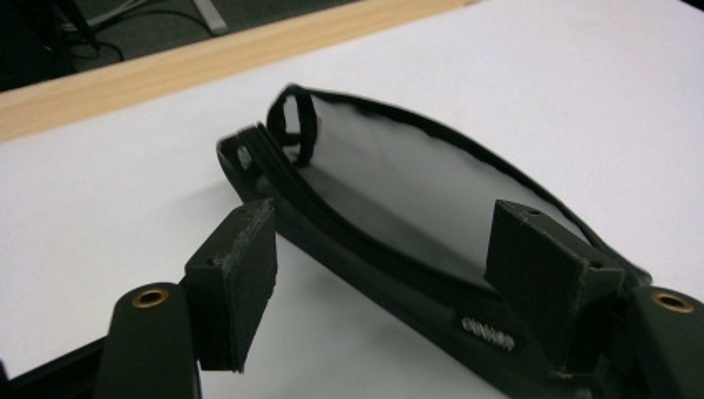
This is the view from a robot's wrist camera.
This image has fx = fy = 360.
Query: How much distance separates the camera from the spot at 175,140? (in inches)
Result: Its depth is about 10.6 inches.
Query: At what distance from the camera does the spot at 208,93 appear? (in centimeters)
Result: Roughly 30.2 centimeters.
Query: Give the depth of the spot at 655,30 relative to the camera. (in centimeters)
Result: Close to 37.9 centimeters.
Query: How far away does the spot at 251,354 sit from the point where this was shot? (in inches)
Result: 7.3 inches from the camera.
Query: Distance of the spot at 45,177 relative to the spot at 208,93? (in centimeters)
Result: I'd say 12.9 centimeters.
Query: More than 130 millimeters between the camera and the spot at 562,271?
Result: Nope.
